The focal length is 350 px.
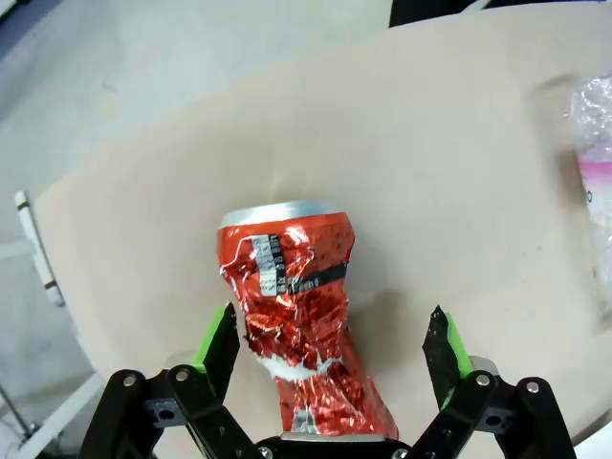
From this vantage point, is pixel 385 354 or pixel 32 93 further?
pixel 32 93

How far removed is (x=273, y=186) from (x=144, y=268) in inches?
3.29

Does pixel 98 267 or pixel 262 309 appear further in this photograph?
pixel 98 267

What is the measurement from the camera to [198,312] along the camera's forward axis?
0.176 metres

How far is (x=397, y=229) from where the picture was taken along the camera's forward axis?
164 millimetres

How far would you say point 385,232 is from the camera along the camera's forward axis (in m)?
0.164

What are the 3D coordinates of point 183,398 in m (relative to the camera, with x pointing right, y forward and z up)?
(-0.035, 0.088, -0.047)

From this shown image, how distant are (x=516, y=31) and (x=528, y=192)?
3.58 inches

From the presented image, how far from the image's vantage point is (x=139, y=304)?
178mm

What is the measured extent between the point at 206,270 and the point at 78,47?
4.362 ft

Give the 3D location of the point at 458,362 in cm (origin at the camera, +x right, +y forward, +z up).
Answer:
(5.1, 10.3, -4.3)

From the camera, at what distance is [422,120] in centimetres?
15.4

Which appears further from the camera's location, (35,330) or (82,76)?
(35,330)

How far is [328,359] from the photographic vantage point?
0.127m

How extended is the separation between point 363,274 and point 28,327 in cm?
168.7

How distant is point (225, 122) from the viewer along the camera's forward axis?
0.523 feet

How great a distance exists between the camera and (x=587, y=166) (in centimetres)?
13.6
